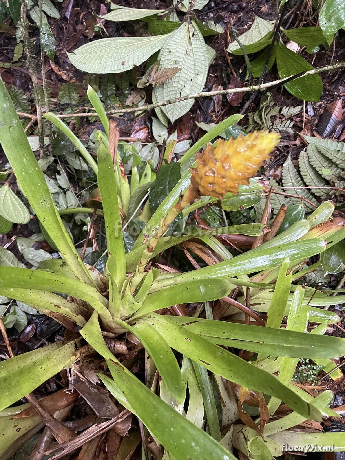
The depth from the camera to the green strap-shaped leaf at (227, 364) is 525 millimetres.
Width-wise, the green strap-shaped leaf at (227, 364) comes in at 40 millimetres.
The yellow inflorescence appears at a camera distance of 433 millimetres.
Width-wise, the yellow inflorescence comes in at 68 millimetres.
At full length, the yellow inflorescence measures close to 135 millimetres.
